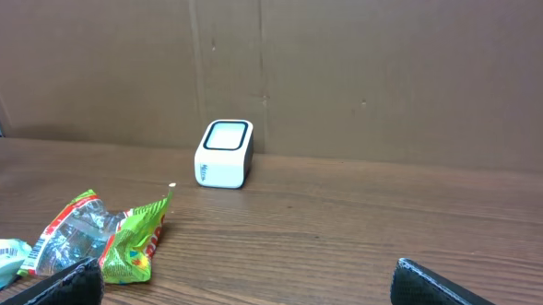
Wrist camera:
L/R offset to the small barcode @ (11, 252): left: 0.27 m
the small barcode @ (11, 252) distance from viewpoint: 0.35 m
